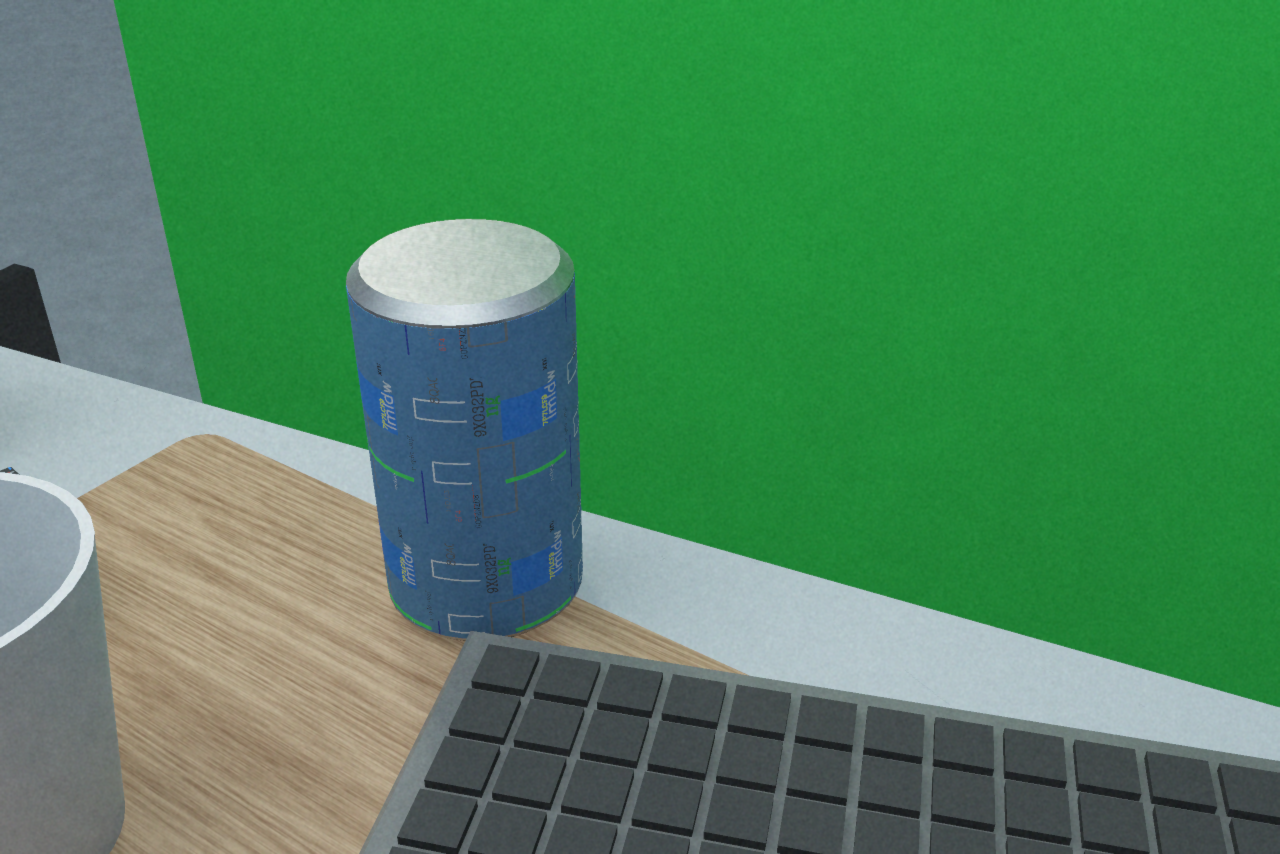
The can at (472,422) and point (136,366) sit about 219.2 centimeters from each other.
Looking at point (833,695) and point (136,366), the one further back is point (136,366).
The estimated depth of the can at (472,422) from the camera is 35.1 centimeters.
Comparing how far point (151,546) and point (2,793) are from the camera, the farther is point (151,546).
